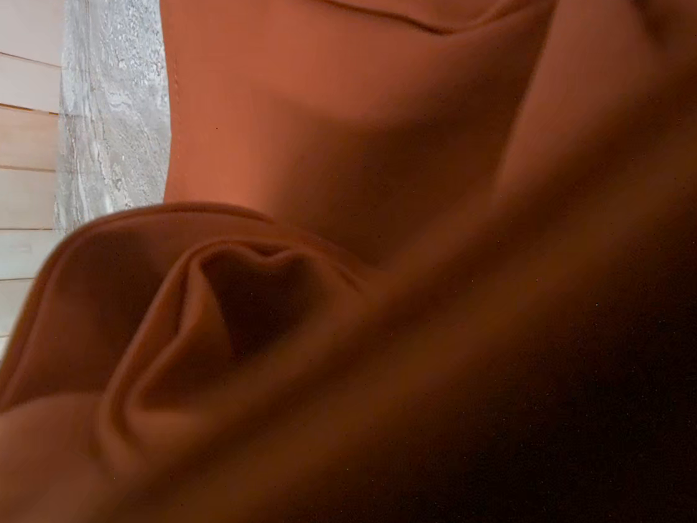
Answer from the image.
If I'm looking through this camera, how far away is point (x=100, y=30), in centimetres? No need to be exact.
The distance between the lens and point (x=100, y=30) is 27 centimetres.
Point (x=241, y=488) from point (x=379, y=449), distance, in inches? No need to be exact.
Measured in 3D, the distance from point (x=241, y=488) to point (x=379, y=449) is 1 inch.
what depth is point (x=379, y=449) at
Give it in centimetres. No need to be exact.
The depth of point (x=379, y=449) is 8 centimetres.
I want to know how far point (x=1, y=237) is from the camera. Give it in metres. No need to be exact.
The estimated depth of point (x=1, y=237) from the camera is 0.43 metres.
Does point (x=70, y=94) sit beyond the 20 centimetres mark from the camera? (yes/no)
yes
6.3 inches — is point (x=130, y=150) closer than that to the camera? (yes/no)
no
